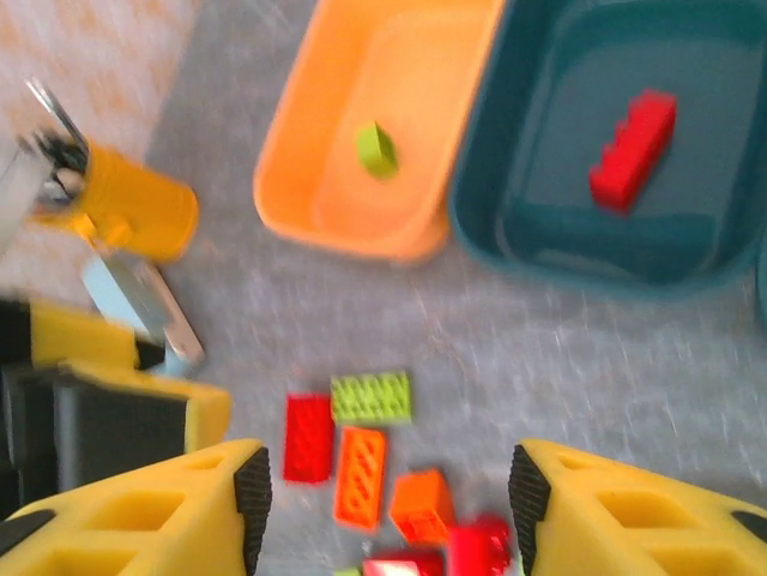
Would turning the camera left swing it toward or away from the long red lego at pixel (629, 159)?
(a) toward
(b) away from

b

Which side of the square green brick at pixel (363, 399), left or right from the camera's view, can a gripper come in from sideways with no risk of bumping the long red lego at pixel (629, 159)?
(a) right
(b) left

b

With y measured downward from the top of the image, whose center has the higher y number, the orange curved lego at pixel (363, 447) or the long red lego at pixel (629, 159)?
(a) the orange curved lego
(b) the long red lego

a

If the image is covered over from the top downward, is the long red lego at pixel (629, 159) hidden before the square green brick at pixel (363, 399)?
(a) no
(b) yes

b

